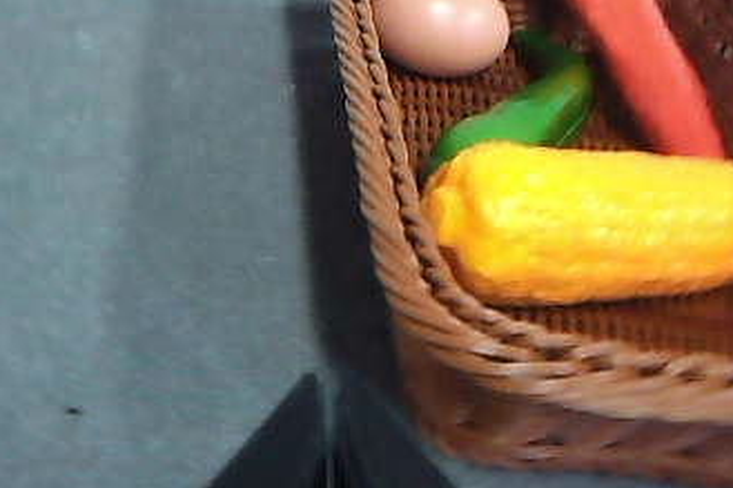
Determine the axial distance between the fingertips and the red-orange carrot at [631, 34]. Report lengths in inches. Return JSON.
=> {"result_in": 12}
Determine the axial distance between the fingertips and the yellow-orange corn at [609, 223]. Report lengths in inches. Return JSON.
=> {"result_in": 6}
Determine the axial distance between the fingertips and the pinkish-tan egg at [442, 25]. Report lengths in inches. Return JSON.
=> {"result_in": 12}
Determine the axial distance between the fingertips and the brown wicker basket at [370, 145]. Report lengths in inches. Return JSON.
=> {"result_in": 6}
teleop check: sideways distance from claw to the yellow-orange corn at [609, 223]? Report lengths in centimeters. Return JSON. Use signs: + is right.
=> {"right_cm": 8}
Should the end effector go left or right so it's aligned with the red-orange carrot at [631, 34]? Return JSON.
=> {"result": "right"}
